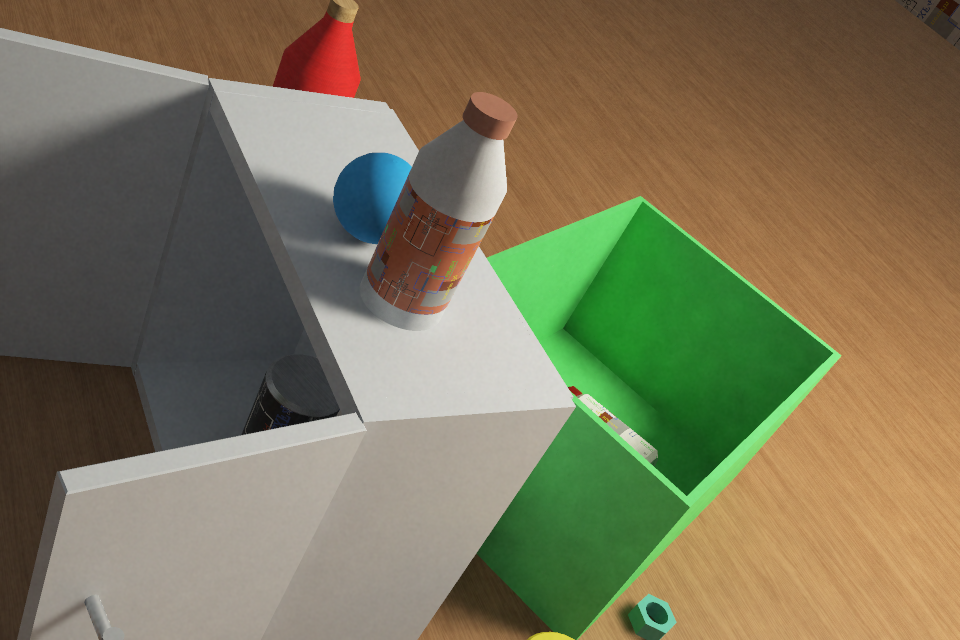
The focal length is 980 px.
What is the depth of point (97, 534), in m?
0.493
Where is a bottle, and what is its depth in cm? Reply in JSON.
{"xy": [440, 218], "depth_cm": 59.2}
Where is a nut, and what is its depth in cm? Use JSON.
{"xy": [656, 613], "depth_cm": 99.5}
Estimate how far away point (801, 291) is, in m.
1.702
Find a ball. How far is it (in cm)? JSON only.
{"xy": [369, 193], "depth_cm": 65.7}
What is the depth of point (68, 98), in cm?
74.9
